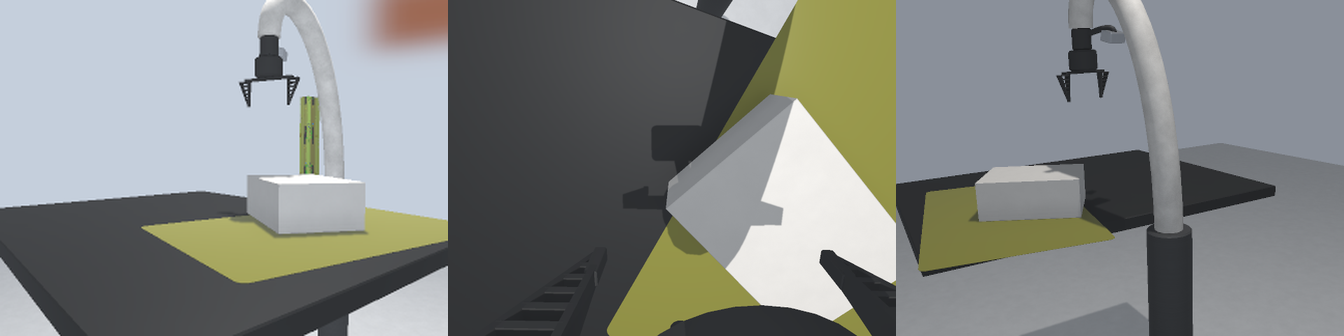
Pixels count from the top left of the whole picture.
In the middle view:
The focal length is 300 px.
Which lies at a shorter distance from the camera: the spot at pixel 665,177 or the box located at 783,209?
That would be the box located at 783,209.
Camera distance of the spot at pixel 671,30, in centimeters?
About 35.5 cm.
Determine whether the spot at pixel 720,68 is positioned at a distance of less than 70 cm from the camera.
Yes.
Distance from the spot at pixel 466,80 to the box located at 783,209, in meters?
I get 0.404 m.
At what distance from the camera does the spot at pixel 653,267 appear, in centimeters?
The depth is 44.3 cm.
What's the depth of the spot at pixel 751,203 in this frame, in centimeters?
31.5 cm or so.
